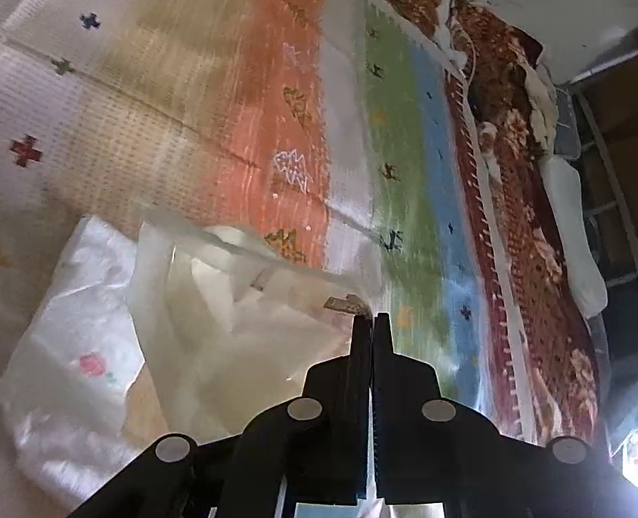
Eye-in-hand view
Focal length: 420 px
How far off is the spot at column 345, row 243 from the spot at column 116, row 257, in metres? approx 0.207 m
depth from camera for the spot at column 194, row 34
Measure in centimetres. I'd estimate 29.1 cm.
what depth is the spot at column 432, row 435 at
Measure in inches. Its depth is about 2.9 in.
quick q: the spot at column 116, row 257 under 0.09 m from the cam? no
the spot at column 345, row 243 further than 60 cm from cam no
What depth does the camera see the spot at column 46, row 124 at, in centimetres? It's about 19.7 cm away.
